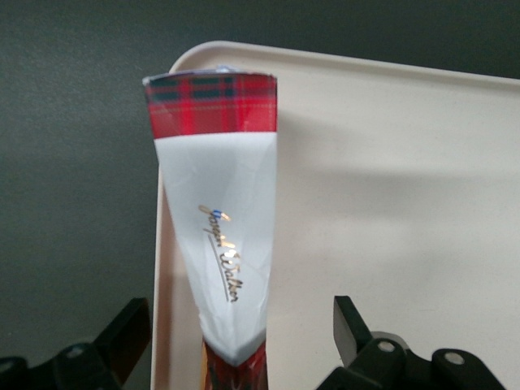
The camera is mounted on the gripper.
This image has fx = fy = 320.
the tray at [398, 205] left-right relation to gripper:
right
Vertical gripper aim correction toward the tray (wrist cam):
up
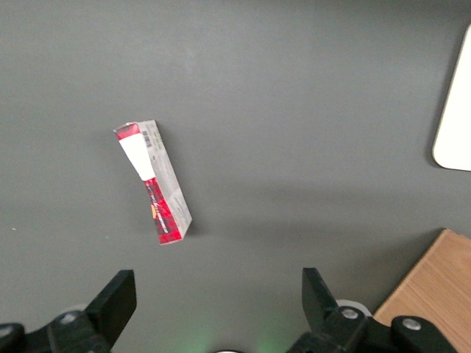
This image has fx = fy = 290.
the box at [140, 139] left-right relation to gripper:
left
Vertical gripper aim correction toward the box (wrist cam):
up
